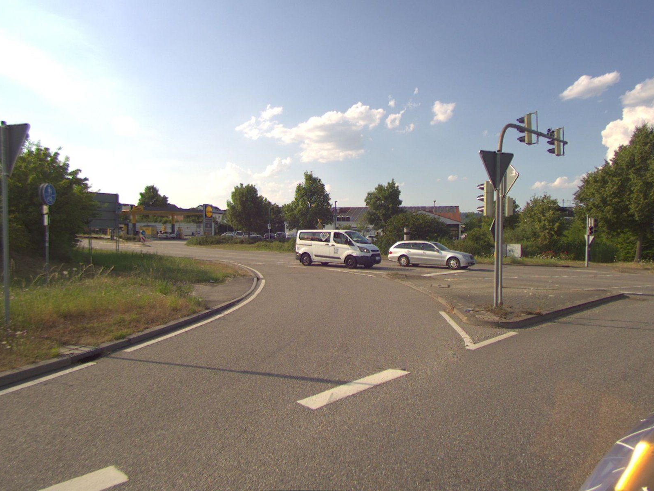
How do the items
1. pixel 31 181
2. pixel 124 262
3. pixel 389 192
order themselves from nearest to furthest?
pixel 31 181 < pixel 124 262 < pixel 389 192

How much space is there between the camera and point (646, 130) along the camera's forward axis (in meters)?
30.0

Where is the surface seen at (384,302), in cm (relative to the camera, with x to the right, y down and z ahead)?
(136, 131, 983)

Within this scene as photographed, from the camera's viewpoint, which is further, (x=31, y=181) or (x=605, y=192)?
(x=605, y=192)

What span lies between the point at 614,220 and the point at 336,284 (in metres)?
26.6

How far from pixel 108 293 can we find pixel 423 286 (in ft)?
29.1

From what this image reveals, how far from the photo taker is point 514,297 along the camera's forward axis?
994cm

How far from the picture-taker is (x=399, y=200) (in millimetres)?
48962

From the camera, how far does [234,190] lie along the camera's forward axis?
5591 centimetres

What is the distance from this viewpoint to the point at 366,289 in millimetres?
12112

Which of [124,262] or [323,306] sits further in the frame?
[124,262]

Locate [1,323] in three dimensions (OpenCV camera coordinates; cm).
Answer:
(-478, 110, 570)

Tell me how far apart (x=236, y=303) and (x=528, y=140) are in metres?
13.1

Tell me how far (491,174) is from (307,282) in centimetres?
778

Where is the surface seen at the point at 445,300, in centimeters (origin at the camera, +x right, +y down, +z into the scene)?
(281, 126, 986)

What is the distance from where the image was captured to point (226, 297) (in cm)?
1037

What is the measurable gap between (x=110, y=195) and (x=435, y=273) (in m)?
24.3

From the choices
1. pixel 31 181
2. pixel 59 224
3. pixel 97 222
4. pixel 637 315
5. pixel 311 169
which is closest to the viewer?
pixel 637 315

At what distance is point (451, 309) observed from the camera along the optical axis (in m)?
8.69

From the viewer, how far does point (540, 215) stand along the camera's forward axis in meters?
39.0

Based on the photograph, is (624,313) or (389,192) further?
(389,192)

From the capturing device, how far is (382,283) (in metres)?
13.8

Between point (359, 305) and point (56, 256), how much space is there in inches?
570
